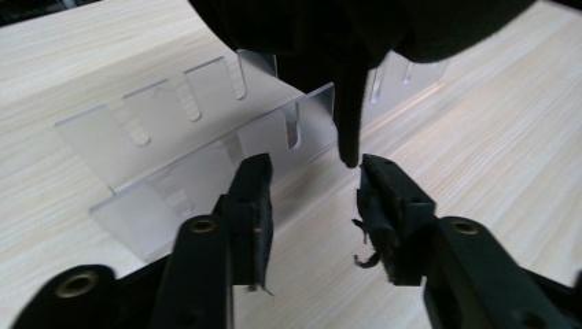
<question>For this image, determine the depth of point column 236, row 165.</question>
<answer>17.1 cm</answer>
<question>checking depth order, point column 470, row 188 or point column 397, row 252 nearer the camera?</question>
<answer>Point column 397, row 252</answer>
<question>How much extra distance from the camera does point column 185, row 115 have compared with point column 158, row 215?</question>
<answer>4.7 cm</answer>
<question>Farther one, point column 283, row 143 or point column 35, row 98?</question>
<answer>Point column 35, row 98</answer>
<question>how far apart point column 397, row 252 and point column 470, row 188</question>
<answer>17.2 cm</answer>
